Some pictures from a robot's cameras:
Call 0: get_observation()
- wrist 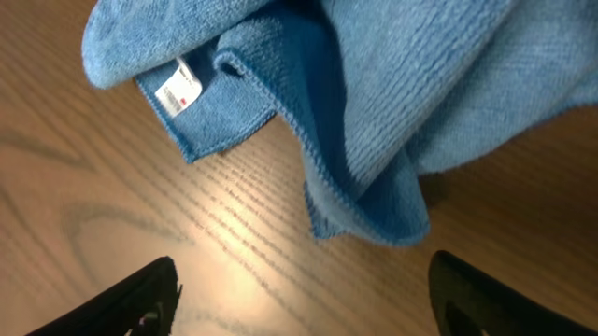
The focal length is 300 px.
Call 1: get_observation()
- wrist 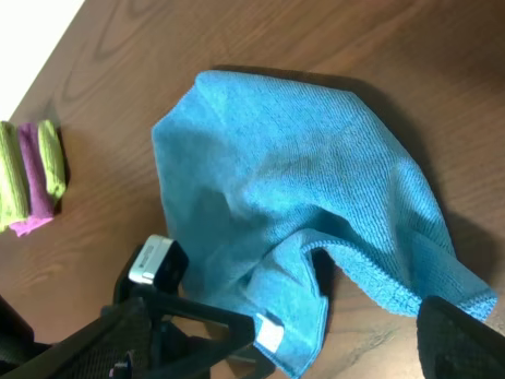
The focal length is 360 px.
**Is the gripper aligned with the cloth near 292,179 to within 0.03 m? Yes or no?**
yes

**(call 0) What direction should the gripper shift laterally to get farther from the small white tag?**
right

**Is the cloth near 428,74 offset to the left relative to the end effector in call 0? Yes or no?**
no

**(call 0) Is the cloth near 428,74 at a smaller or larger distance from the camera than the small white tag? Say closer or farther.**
closer

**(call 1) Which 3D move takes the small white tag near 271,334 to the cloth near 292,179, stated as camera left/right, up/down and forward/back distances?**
right by 0.015 m, up by 0.122 m, back by 0.047 m

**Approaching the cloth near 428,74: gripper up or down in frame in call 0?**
up

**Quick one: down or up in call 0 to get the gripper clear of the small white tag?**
down

